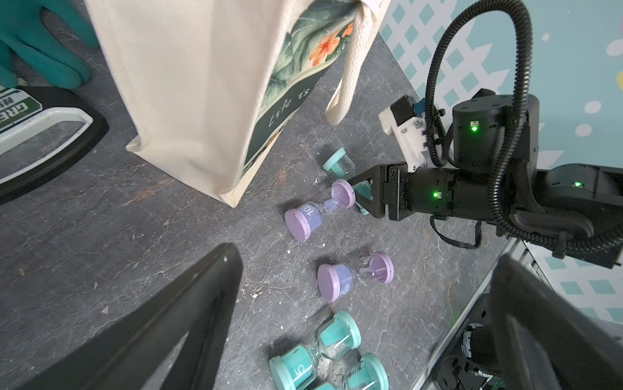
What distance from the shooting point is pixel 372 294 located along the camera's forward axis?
0.37m

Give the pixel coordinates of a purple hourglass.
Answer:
(320, 211)

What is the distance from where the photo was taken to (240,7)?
0.12 m

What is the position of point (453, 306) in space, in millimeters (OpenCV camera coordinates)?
(258, 190, 427)

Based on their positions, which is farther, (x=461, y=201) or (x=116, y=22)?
(x=461, y=201)

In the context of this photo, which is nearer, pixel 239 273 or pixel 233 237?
pixel 239 273

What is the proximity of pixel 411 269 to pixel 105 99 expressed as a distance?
0.49 metres

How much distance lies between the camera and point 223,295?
0.293 feet

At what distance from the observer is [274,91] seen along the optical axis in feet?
0.54

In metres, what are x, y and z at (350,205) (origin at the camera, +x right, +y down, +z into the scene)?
(0.056, 0.014, 0.343)

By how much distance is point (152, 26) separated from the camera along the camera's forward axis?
0.14m

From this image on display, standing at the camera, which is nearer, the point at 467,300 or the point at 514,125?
the point at 514,125

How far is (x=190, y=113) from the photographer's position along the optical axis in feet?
0.65

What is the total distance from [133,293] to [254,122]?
8.33 inches

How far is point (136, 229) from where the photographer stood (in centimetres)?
28.0

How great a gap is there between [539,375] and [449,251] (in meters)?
0.46

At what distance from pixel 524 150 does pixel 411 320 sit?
29.5 cm

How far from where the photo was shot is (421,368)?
362 millimetres
